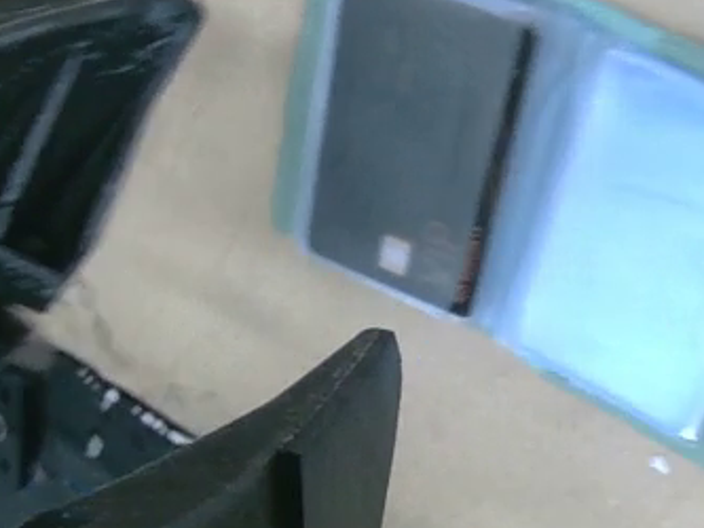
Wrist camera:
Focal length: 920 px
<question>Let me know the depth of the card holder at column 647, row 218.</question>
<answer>In this image, the depth of the card holder at column 647, row 218 is roughly 0.222 metres.</answer>
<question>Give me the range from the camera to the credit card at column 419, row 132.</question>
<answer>The credit card at column 419, row 132 sits 0.243 metres from the camera.</answer>
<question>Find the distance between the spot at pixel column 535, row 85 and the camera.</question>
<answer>Along the camera's viewing axis, the spot at pixel column 535, row 85 is 0.223 metres out.</answer>
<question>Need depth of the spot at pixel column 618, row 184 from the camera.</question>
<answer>The range from the camera to the spot at pixel column 618, row 184 is 0.224 metres.</answer>
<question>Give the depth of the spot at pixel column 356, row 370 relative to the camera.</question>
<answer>The camera is separated from the spot at pixel column 356, row 370 by 0.123 metres.</answer>
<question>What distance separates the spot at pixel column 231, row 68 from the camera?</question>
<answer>In camera coordinates, the spot at pixel column 231, row 68 has a depth of 0.300 metres.</answer>
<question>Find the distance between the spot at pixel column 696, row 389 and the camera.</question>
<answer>The spot at pixel column 696, row 389 lies at roughly 0.232 metres from the camera.</answer>
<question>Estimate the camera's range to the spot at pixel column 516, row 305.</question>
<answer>From where the picture was taken, the spot at pixel column 516, row 305 is about 0.253 metres away.</answer>
